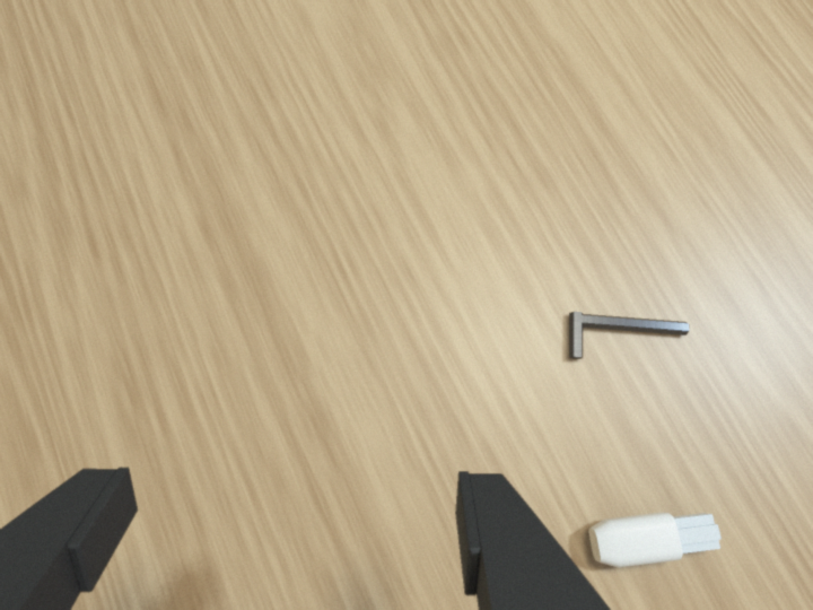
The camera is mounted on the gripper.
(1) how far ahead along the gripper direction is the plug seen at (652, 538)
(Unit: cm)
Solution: ~6.6 cm
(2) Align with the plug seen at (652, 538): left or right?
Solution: Right
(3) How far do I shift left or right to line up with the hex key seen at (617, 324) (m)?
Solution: 0.107 m to the right
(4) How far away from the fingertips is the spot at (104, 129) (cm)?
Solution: ~22.4 cm
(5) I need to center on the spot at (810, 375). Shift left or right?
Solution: Right
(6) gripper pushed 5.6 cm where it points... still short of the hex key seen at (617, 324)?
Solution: Yes
